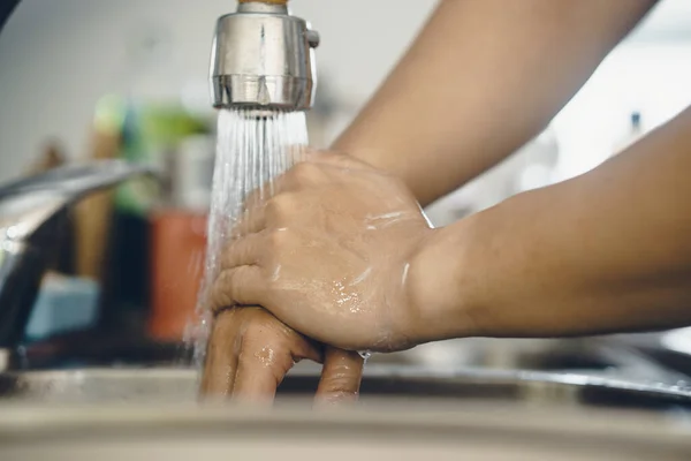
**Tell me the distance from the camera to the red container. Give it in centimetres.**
About 149.1 cm

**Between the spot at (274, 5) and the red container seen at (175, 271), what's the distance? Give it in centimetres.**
About 90.0 cm

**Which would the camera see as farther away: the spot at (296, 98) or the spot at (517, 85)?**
The spot at (517, 85)

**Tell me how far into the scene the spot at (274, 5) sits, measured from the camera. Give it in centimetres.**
About 60.9 cm

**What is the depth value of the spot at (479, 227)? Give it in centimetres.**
About 56.5 cm

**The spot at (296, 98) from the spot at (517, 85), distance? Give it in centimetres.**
About 13.4 cm

